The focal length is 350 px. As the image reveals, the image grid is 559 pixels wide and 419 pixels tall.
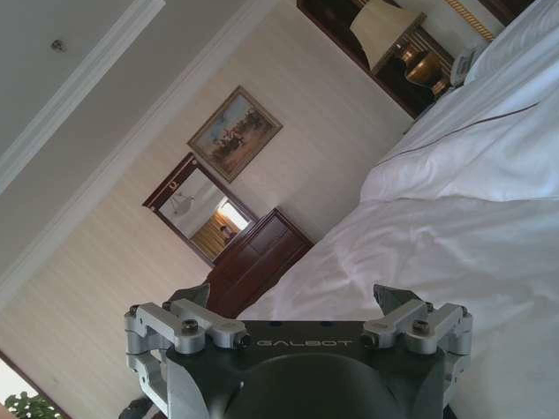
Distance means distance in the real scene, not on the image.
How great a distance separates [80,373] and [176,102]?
122.11 inches

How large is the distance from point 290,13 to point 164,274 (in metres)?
2.971

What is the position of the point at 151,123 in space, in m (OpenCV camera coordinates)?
(-1.321, -0.893, 3.549)

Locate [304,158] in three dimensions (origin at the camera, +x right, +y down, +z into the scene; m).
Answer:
(0.250, -0.517, 3.512)

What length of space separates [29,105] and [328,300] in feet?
8.602

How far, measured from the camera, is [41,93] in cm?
238.8

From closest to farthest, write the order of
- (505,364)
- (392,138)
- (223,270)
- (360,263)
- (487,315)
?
(505,364) → (487,315) → (360,263) → (223,270) → (392,138)

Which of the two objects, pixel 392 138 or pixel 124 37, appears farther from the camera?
pixel 392 138

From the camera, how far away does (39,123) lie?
2529 millimetres

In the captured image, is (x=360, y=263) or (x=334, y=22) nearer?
(x=360, y=263)

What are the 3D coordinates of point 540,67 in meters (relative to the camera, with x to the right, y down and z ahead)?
(0.437, -0.239, 0.582)

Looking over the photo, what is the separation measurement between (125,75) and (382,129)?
2394 mm

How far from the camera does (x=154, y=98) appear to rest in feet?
11.141

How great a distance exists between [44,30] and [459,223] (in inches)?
99.63

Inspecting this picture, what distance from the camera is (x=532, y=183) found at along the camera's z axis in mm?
467

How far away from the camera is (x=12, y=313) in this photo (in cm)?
371.4

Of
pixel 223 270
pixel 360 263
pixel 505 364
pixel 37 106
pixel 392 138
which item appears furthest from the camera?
pixel 392 138

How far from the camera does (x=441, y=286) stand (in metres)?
0.485

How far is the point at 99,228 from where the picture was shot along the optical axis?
3634mm

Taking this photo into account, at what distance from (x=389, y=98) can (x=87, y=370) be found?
429.5cm

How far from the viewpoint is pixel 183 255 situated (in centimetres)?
360.5

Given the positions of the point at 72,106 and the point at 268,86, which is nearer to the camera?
the point at 72,106

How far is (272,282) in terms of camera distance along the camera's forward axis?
3.121 metres
